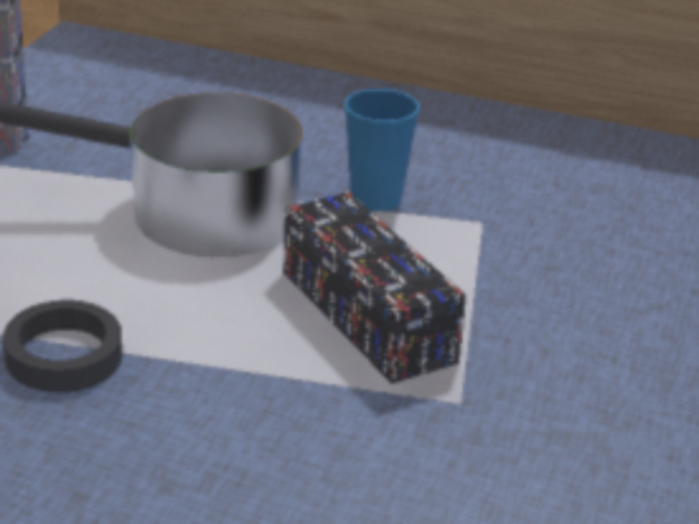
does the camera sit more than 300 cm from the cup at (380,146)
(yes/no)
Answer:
No
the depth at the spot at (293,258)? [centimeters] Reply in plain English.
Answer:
About 134 cm from the camera.
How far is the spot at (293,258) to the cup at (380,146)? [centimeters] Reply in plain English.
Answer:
I get 16 cm.
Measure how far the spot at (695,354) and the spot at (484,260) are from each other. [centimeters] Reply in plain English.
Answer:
Best guess: 21 cm.
